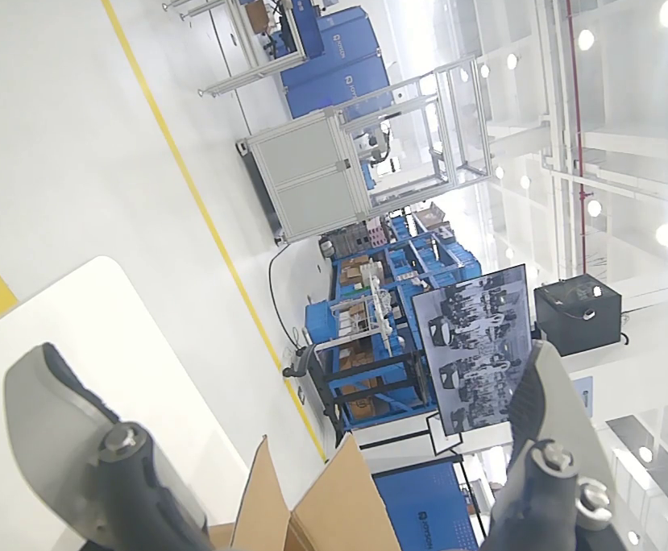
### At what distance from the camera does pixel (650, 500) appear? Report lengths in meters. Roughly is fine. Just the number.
4.3

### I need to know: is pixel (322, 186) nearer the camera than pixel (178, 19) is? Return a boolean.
False

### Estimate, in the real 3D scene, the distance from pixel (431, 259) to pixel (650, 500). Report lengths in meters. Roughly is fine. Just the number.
4.2

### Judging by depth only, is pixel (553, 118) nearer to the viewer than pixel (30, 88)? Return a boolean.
False

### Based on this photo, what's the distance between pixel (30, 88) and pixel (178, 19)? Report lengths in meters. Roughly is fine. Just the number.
2.0

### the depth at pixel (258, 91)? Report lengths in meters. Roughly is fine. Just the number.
4.7

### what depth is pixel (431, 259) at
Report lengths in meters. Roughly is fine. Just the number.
5.2

